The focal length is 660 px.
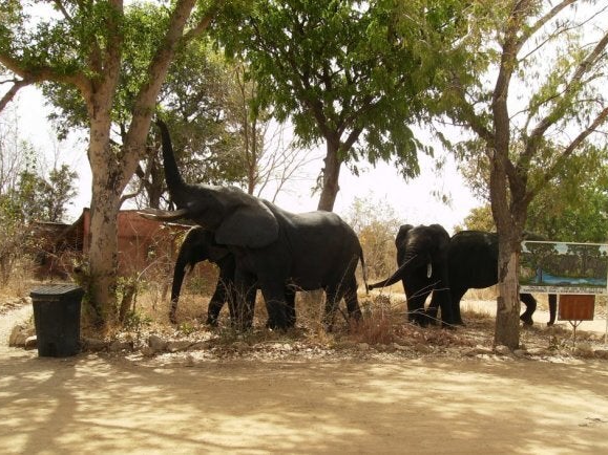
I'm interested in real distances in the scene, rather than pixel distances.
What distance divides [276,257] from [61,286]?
11.2 ft

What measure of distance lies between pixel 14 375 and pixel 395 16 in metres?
8.01

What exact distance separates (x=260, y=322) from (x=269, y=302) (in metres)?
2.23

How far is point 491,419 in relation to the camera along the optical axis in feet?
20.3

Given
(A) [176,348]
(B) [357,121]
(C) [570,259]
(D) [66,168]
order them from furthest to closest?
(D) [66,168]
(B) [357,121]
(C) [570,259]
(A) [176,348]

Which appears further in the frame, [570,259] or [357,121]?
[357,121]

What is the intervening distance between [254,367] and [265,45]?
8.73 metres

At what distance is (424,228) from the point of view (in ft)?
45.0

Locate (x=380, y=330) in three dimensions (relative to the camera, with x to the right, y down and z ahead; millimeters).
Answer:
(1209, 1632, 10415)

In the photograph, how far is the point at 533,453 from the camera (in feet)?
16.8

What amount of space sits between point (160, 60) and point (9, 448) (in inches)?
305

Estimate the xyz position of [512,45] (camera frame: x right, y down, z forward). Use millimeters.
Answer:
(3247, -2831, 10261)

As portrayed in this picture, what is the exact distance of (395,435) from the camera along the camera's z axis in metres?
5.56

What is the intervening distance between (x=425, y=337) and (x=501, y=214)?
236 cm

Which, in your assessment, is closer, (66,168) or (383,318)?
(383,318)

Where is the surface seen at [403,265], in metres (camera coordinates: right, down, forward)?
(1.98, 0.76, 13.09)

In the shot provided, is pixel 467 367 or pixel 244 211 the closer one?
pixel 467 367

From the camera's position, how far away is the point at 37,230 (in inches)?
894

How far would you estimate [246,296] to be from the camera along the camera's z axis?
1119 centimetres

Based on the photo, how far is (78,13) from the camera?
10497 mm

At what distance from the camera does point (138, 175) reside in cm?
2682

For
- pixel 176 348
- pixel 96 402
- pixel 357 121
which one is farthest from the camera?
pixel 357 121

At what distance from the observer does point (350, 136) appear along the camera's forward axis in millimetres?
15415
